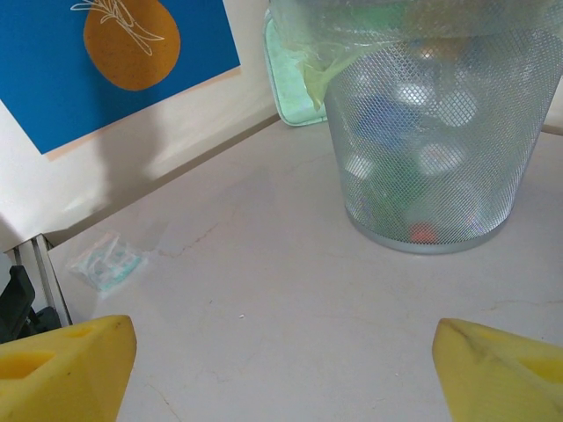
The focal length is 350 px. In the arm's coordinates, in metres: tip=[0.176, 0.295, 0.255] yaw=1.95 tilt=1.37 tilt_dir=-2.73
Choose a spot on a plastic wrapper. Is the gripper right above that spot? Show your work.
Plastic wrapper: pixel (332, 32)
Where the gripper would land: below the image
Offset right in the image ≈ 0.042 m
Offset up in the image ≈ 0.233 m
Image right, in the arm's axes = (cos(yaw), sin(yaw)) = (cos(1.95), sin(1.95)) = (-0.370, 0.929)
Image up, in the arm's axes = (-sin(yaw), cos(yaw)) = (-0.929, -0.370)
Move = offset right × image right + offset up × image up = 0.042 × (-0.370, 0.929) + 0.233 × (-0.929, -0.370) = (-0.232, -0.047) m
Goal = tip + move = (0.176, 0.295) + (-0.232, -0.047) = (-0.056, 0.248) m
Distance to move = √((-0.232)² + (-0.047)²) = 0.237 m
Lined up (within 0.02 m)? 0.237 ≥ 0.02, so no
